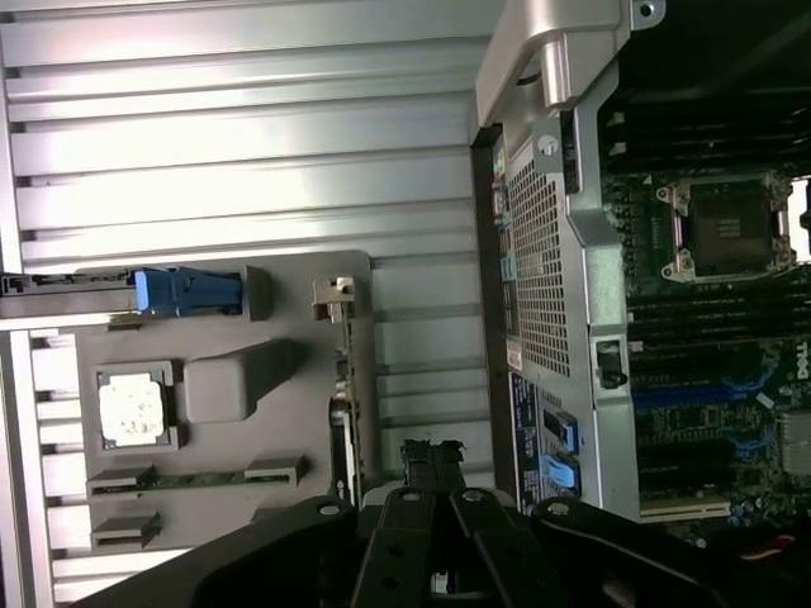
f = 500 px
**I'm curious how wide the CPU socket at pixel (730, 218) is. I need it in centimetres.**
8

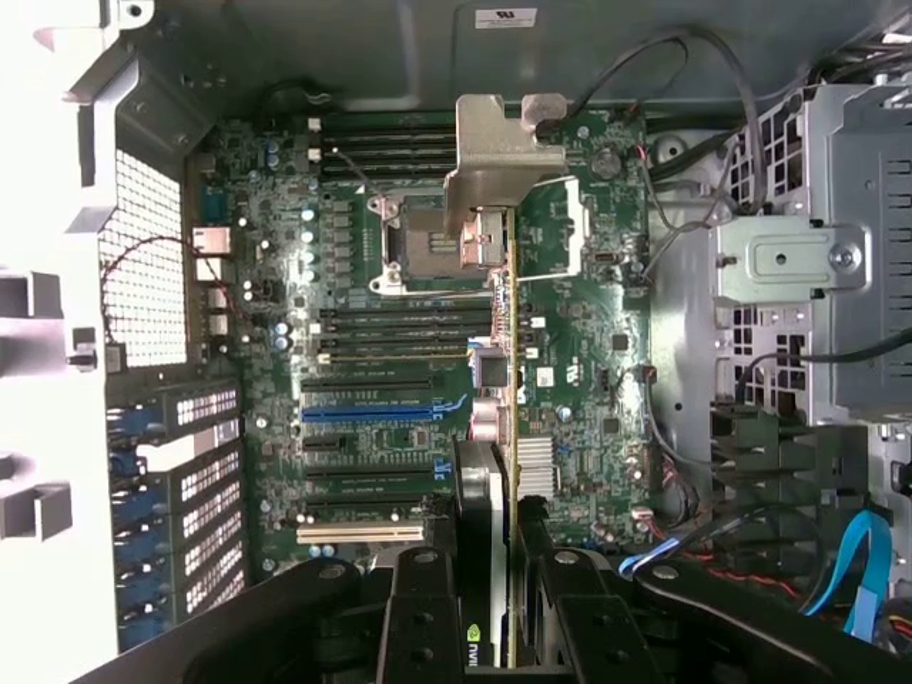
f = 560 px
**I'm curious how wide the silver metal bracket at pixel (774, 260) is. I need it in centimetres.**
5

